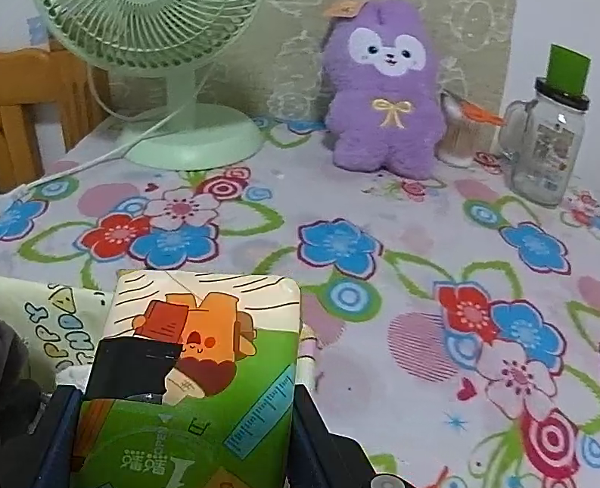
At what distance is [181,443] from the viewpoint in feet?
0.309

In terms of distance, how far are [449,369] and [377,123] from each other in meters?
0.285

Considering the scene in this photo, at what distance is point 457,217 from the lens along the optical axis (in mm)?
461

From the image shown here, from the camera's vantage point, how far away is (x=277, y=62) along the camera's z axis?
1.947 ft

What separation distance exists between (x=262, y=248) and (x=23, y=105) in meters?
0.489

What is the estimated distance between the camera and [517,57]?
55.9 cm

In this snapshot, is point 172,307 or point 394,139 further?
point 394,139

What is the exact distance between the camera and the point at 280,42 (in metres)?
0.577

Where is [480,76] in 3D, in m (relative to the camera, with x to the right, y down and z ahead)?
(0.258, -0.226, 0.581)

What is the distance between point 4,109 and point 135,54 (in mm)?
369

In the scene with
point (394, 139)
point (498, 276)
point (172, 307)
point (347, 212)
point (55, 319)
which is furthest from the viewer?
point (394, 139)

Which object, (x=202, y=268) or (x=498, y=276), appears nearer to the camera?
(x=202, y=268)

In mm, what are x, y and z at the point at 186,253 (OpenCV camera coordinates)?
(-90, 7, 363)

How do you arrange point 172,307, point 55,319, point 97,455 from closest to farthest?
1. point 97,455
2. point 172,307
3. point 55,319

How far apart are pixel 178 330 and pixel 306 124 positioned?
53.8 cm

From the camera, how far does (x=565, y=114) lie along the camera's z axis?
1.506 feet

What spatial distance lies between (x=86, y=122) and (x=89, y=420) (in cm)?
59.7

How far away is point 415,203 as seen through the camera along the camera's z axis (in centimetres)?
47.4

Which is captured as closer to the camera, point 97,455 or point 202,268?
point 97,455

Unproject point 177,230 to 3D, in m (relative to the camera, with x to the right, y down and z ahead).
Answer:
(-0.104, -0.012, 0.389)

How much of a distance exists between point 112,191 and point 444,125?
1.242 feet

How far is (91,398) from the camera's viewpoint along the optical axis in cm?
9.9

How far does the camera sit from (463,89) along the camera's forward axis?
0.594m
